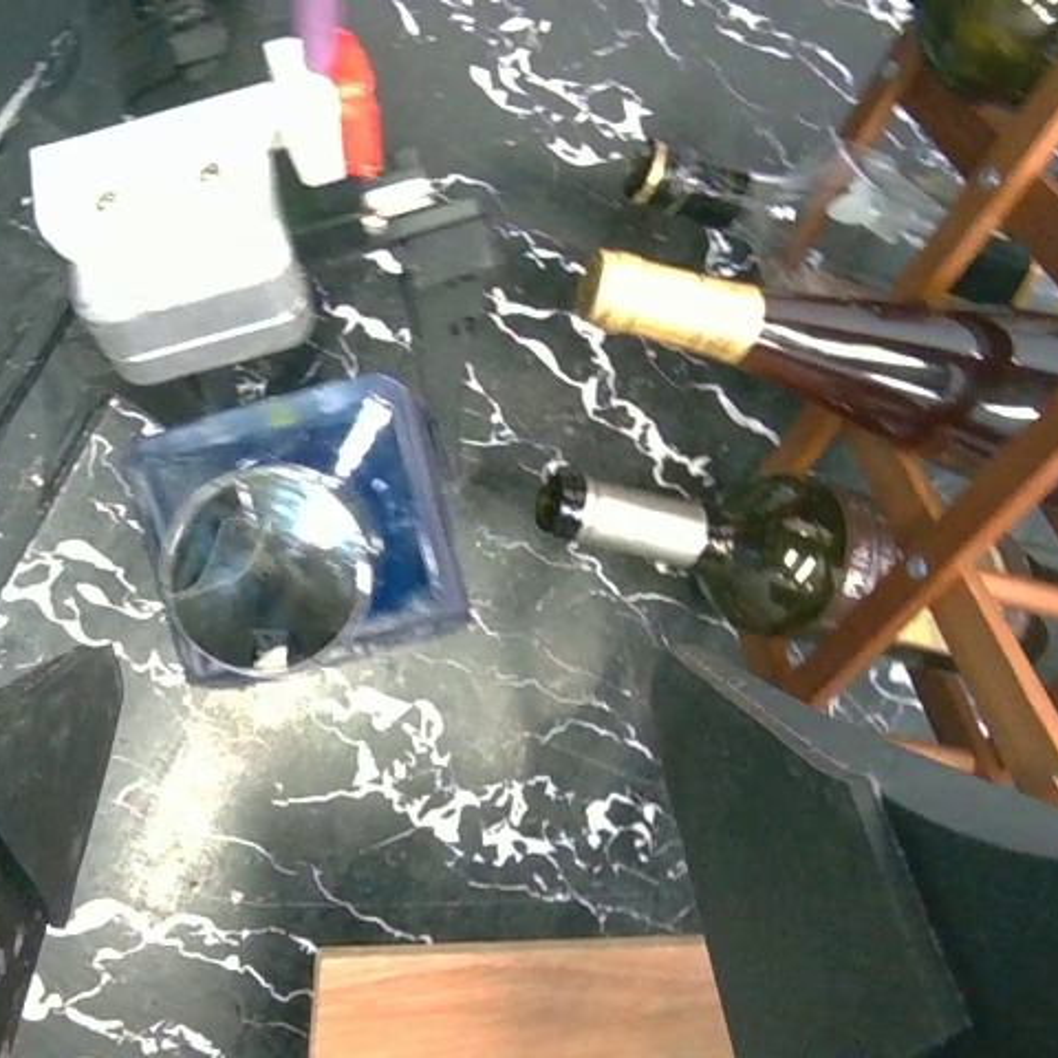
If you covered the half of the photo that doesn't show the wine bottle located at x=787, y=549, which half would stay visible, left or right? right
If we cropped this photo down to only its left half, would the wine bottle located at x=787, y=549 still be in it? no
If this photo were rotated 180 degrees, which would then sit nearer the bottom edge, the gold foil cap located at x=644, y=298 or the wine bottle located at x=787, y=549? the gold foil cap
